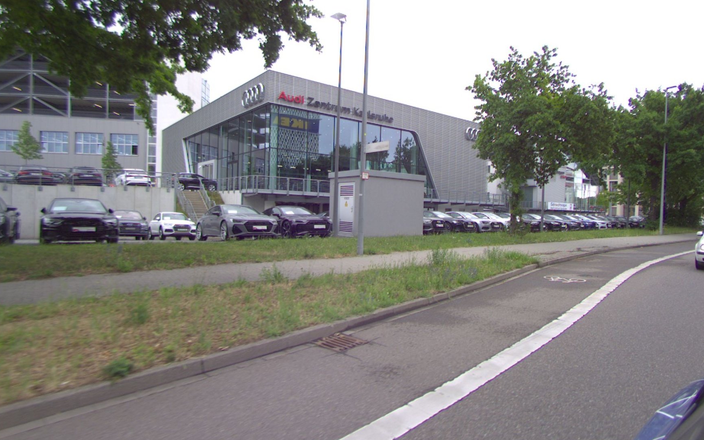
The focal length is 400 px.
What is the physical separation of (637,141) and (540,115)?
56.7 ft

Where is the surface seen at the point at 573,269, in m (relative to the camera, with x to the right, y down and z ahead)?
(5.91, 1.26, 10.83)

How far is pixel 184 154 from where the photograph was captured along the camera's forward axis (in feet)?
161

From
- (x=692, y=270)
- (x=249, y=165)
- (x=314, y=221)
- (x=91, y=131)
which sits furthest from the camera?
(x=91, y=131)

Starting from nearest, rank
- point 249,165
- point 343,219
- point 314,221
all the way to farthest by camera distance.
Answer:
point 314,221 < point 343,219 < point 249,165

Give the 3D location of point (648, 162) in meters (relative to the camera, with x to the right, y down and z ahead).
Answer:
(21.51, -4.00, 29.42)

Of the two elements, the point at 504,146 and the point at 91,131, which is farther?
the point at 91,131

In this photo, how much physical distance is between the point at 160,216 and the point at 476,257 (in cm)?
1894

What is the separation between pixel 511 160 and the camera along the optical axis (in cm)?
2281

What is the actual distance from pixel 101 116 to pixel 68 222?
70.0m

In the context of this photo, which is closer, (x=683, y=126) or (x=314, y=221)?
(x=314, y=221)

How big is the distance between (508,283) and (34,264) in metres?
9.50

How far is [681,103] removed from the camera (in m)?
28.5

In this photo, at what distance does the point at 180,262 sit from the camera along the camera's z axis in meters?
8.83

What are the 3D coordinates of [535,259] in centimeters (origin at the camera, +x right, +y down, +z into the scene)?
(523, 108, 1157)

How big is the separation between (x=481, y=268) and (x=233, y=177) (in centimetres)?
2594

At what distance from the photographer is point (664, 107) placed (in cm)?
3029

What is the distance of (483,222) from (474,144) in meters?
4.33

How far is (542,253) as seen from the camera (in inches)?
530

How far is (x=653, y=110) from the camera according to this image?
1155 inches

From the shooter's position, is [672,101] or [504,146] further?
[672,101]

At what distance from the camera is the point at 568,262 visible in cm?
1247

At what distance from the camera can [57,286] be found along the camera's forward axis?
6.49 metres
